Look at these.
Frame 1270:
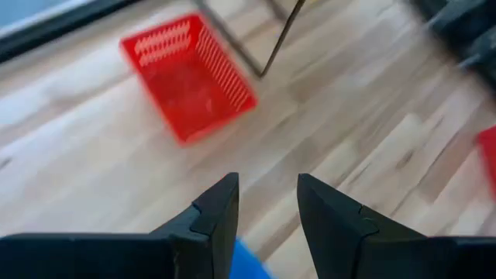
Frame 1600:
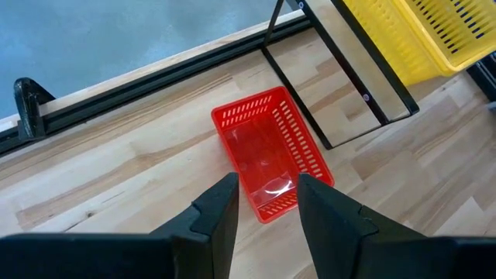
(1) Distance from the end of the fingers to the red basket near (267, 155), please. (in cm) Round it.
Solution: 27
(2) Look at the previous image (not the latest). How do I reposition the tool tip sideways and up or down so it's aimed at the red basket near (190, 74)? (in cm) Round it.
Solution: left 10 and up 2
